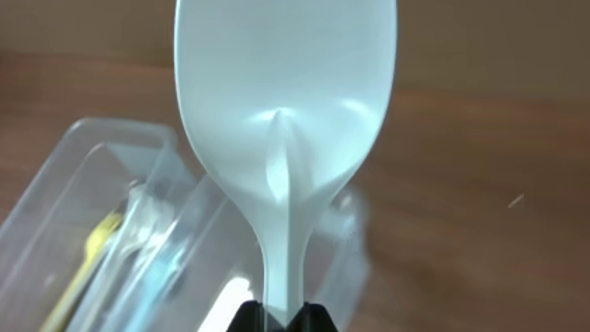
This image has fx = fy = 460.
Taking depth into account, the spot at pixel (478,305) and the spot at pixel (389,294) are 0.07 meters apart.
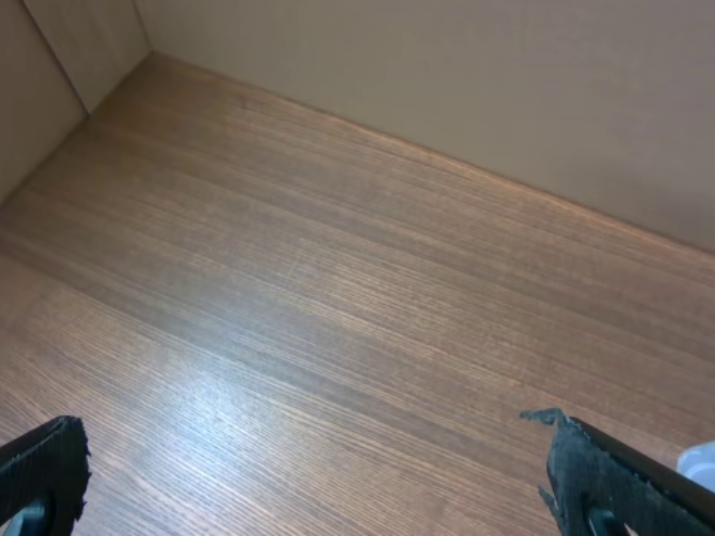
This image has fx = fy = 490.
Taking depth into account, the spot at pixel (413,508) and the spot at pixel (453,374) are 0.10 meters apart.
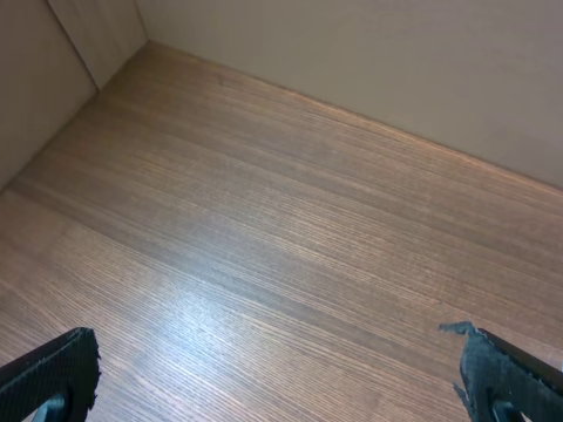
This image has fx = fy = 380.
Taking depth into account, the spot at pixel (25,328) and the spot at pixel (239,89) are 0.37 meters apart.
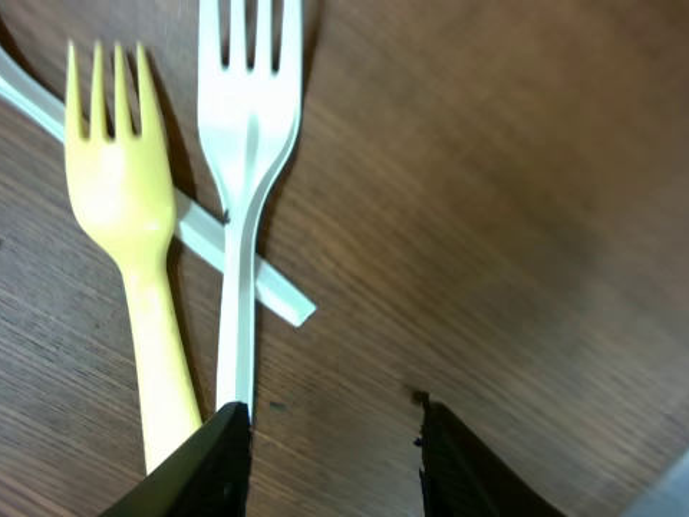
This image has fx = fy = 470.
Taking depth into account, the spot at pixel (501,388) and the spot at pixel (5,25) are 0.18 meters apart.
